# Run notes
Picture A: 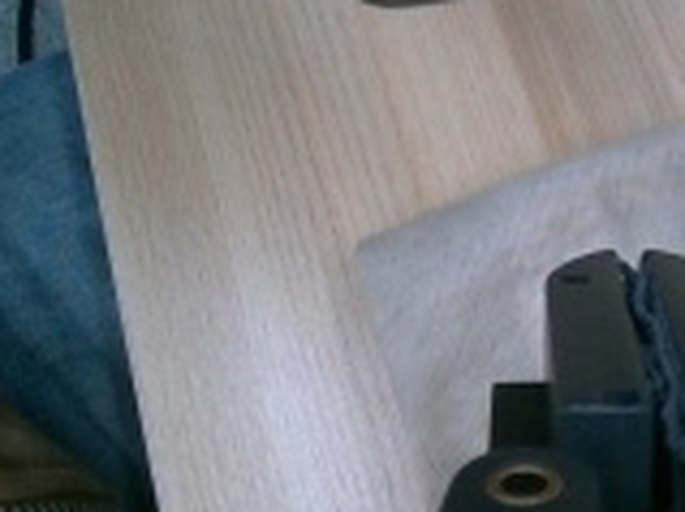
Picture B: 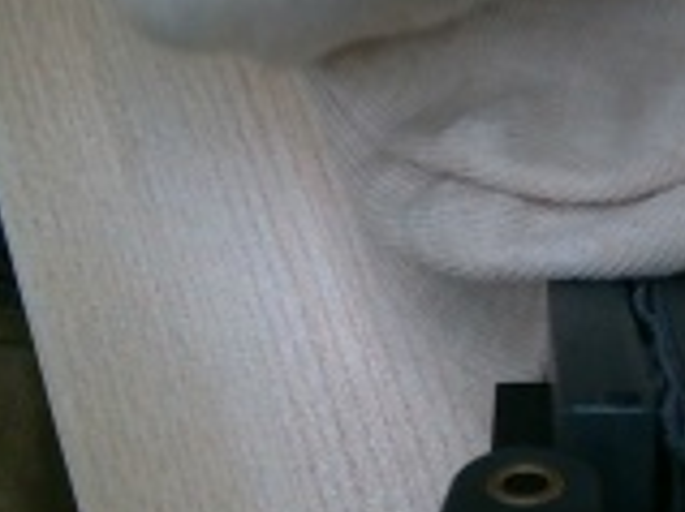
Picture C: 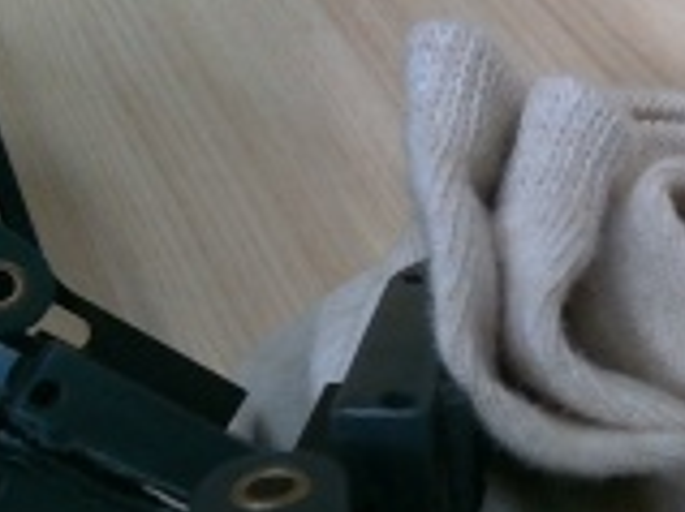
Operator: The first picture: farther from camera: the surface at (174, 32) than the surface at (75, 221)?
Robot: no
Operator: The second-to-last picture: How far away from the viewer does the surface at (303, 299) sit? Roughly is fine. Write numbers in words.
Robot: thirteen centimetres
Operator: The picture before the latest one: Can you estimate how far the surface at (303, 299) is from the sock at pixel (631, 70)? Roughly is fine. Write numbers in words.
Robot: six centimetres
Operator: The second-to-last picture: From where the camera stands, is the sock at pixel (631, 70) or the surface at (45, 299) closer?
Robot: the sock at pixel (631, 70)
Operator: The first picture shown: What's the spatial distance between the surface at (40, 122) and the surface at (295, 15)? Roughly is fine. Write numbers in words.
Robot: fifteen centimetres
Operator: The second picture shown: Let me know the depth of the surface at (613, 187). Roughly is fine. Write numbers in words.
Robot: eight centimetres
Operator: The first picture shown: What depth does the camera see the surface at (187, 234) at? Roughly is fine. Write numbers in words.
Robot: eighteen centimetres
